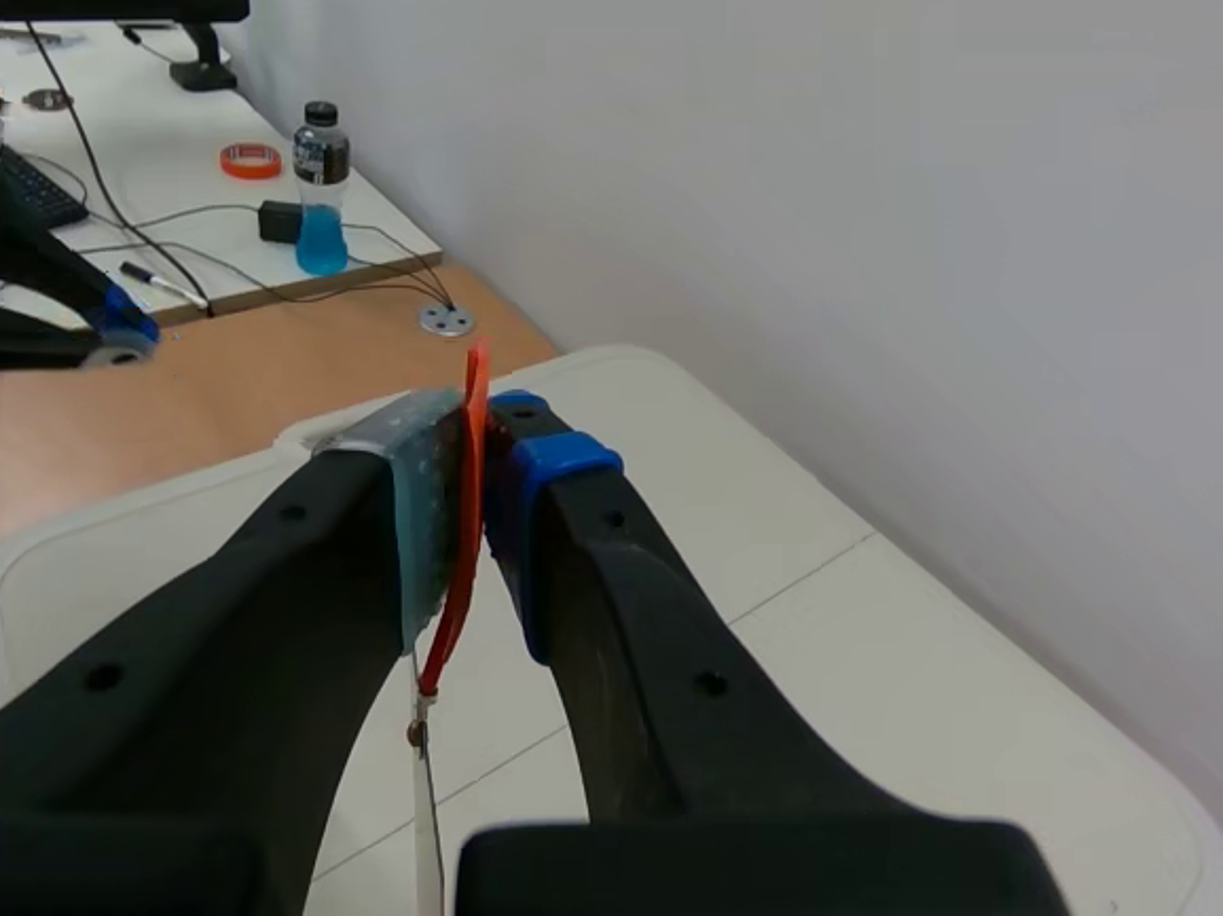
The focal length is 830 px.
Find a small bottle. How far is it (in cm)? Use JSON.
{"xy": [318, 144], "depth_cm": 99.6}
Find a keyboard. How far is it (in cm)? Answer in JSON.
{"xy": [45, 197], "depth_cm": 110.7}
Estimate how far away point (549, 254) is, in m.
1.039
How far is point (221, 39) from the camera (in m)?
1.630
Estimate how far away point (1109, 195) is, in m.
0.546
